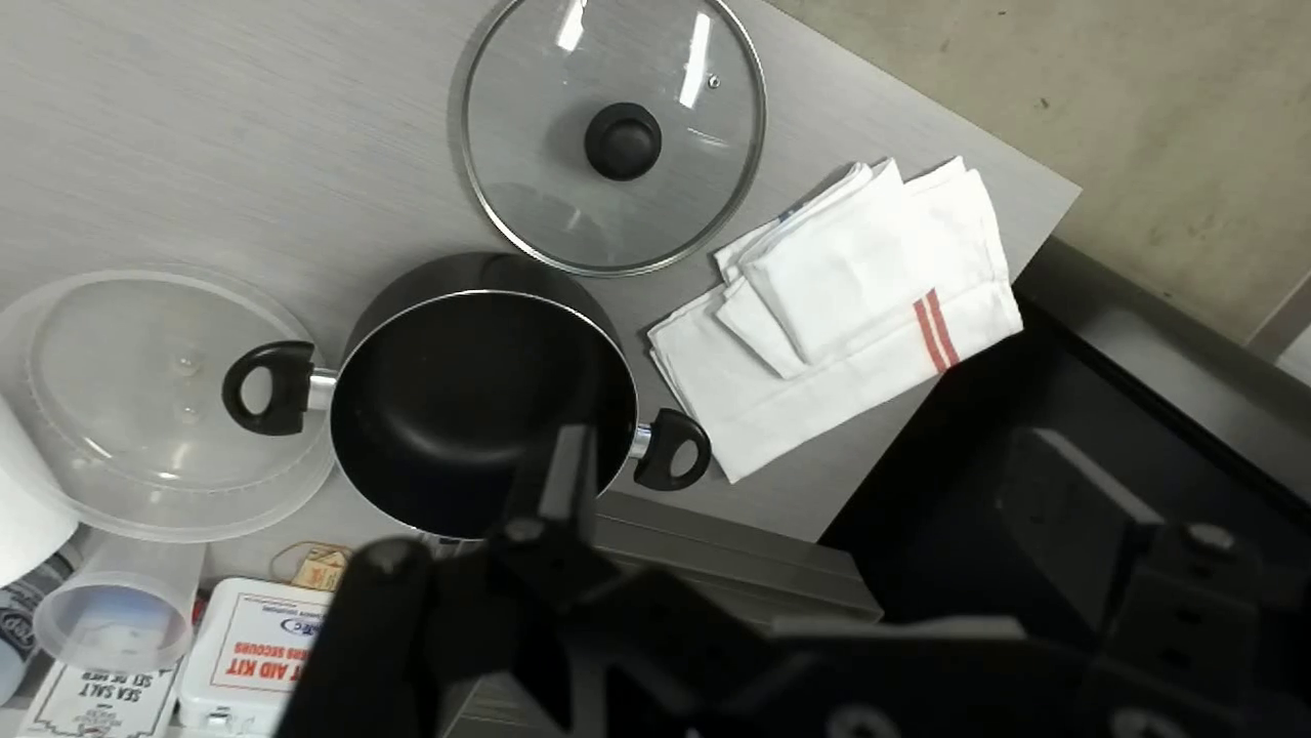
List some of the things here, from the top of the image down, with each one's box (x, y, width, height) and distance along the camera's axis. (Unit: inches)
- glass pot lid: [462, 0, 304, 276], 21.9 in
- folded white towel: [649, 159, 373, 323], 28.5 in
- folded white towel: [742, 160, 190, 205], 26.8 in
- black cooking pot: [222, 253, 489, 286], 26.7 in
- clear plastic lid: [0, 266, 332, 276], 24.6 in
- clear plastic cup: [34, 533, 171, 140], 26.8 in
- white first aid kit: [177, 578, 155, 157], 28.5 in

